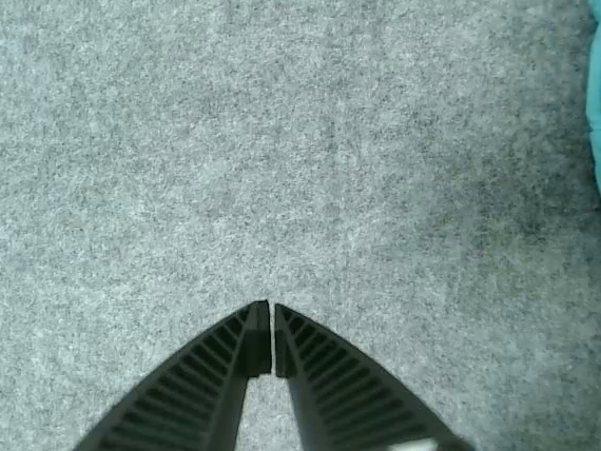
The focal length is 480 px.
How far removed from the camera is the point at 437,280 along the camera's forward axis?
0.206 m

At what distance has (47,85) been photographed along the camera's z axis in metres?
0.228

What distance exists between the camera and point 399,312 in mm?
210

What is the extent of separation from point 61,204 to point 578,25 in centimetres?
23.9

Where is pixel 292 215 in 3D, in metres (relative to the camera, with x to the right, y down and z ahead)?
(-0.004, -0.004, 0.213)

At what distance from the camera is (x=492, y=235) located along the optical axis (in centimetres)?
20.2

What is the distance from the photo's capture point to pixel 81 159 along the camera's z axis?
0.748ft

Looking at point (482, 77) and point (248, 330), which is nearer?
point (248, 330)

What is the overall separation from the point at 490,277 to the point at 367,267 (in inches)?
2.00

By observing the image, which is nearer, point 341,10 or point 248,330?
point 248,330

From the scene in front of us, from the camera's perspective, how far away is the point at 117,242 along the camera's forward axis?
228mm

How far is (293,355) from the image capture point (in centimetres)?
11.0

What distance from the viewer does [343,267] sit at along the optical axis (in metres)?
0.212

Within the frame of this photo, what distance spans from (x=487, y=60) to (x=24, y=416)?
0.904 feet

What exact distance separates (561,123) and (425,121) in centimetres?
5.3

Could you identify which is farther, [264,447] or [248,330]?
[264,447]

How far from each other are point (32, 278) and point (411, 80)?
0.202 m

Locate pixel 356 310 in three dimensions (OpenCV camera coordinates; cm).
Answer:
(2.5, 3.8, 21.3)

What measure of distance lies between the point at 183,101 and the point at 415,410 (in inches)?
6.90

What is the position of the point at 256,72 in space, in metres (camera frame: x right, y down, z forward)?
(-0.019, -0.068, 0.213)

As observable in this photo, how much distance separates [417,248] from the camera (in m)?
0.206
